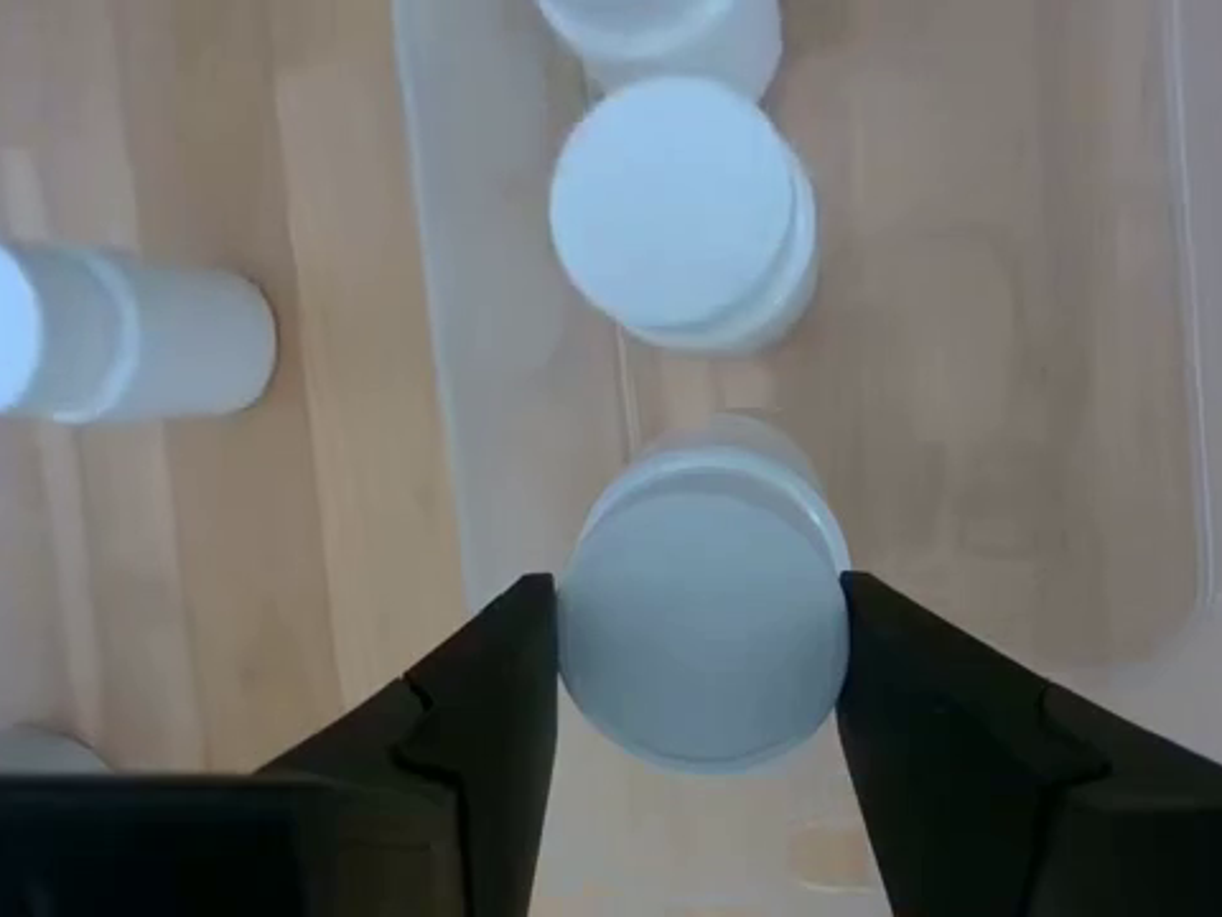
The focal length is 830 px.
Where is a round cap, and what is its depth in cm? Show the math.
Pixel: (703, 625)
Edges: (703, 480), (703, 770)
Apparent span = 770 - 480 = 290 px
Real span ≈ 3.4 cm
Depth = focal length × real span / apparent span = 830 × 3.4 / 290 = 9.7 cm
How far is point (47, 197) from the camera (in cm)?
22.1
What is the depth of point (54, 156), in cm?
21.9
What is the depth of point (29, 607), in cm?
23.9
